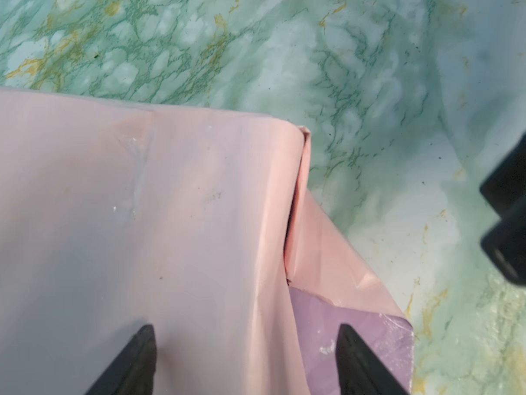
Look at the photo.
wrist image vertical delta from the tool axis to the pink sheet at <59, 220> = 0.9 inches up
the pink sheet at <59, 220> camera distance = 4.4 inches
